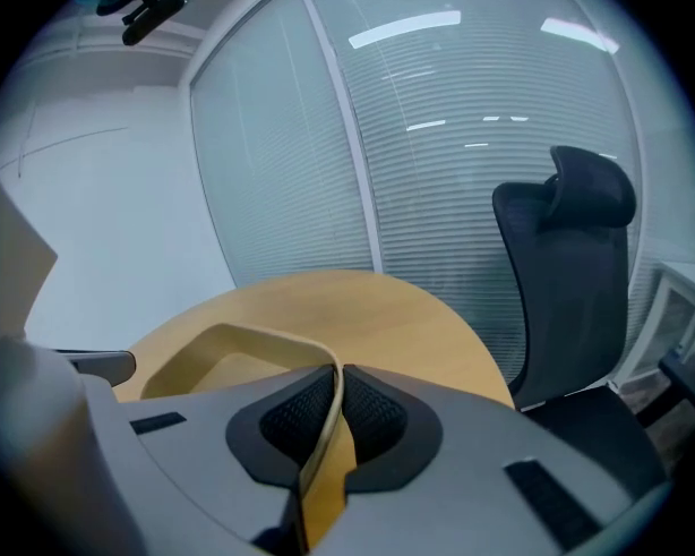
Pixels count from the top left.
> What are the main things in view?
Gripper, tan tray, round wooden table, black office chair, glass partition, white wall
> Tell me whether pixel 496,331 is closer to the camera than the container at 228,349. Format: JSON
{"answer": false}
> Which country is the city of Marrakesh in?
Morocco
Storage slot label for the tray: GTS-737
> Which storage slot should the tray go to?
GTS-737
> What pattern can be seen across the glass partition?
It has thin horizontal lines, like closed blinds.
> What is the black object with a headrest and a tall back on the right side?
It is an office chair.
> I need to know: is pixel 265,152 over 30 cm from the camera? Format: JSON
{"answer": true}
> how far away is pixel 265,152 from pixel 264,362
(in cm) Format: JSON
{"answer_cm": 79.4}
